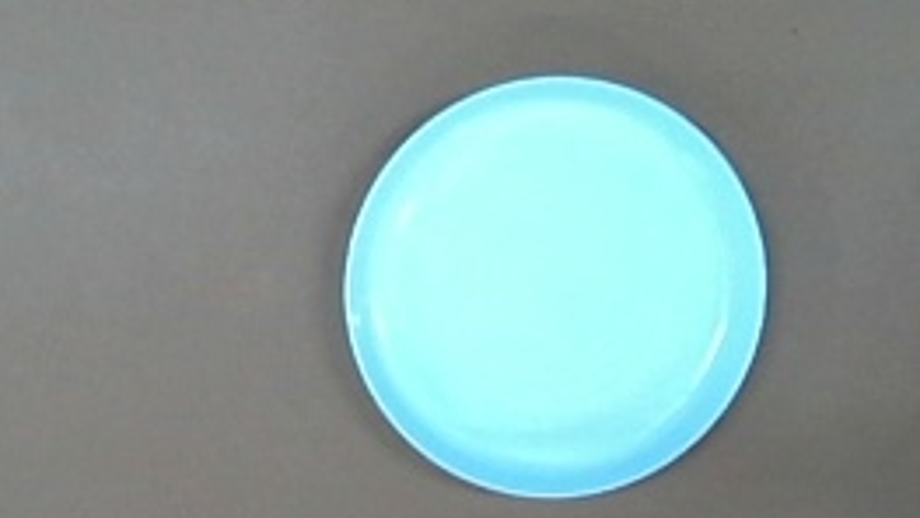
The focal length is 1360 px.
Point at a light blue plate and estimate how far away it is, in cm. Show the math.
Pixel: (554, 285)
Edges: (556, 78), (556, 495)
Size in the image = 495 - 78 = 417 px
True size: about 18.5 cm
Depth = focal length * true size / size in the image = 1360 * 18.5 / 417 = 60.3 cm
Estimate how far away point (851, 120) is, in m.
0.602
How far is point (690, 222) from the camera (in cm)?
60.2
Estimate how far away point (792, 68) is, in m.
0.600
